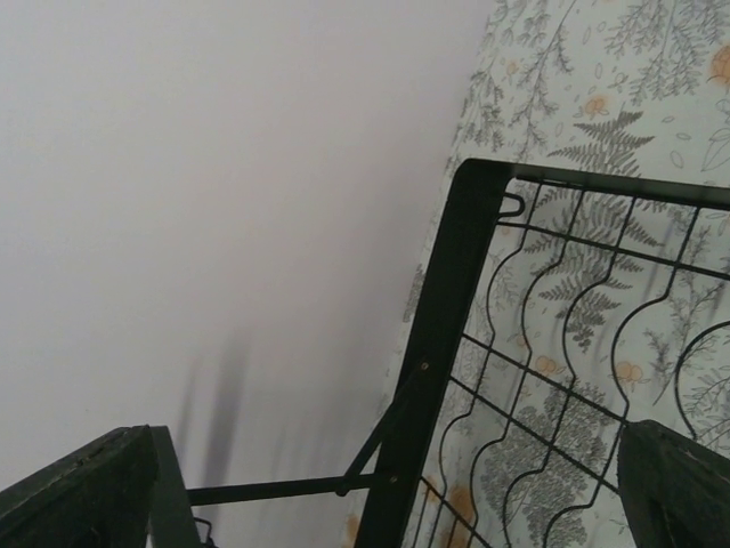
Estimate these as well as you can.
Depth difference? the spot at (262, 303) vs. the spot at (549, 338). 7.0 cm
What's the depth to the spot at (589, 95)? 33.8 cm
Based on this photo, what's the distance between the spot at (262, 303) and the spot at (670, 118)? 31.8 cm
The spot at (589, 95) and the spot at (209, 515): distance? 46.6 cm
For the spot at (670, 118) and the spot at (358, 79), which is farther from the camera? the spot at (358, 79)
